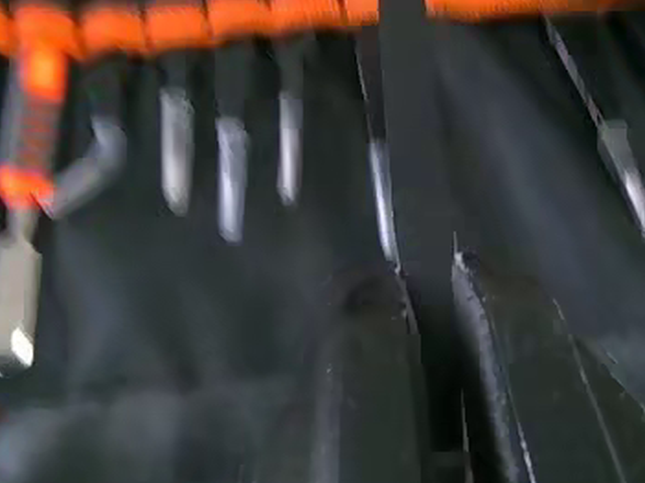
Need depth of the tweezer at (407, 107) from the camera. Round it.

4 in.

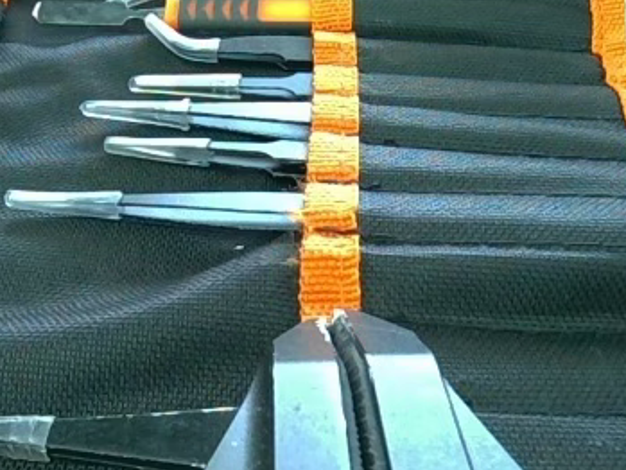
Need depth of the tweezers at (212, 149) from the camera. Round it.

6 in.

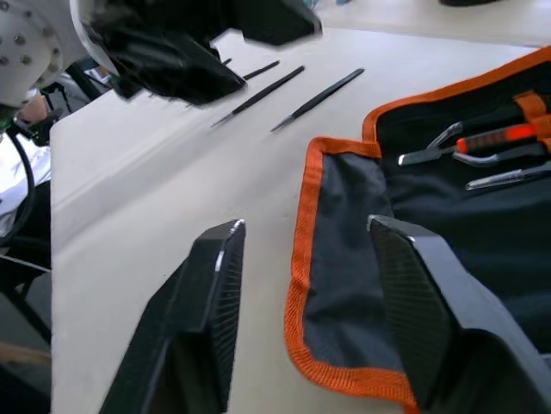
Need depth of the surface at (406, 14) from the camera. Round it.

14 in.

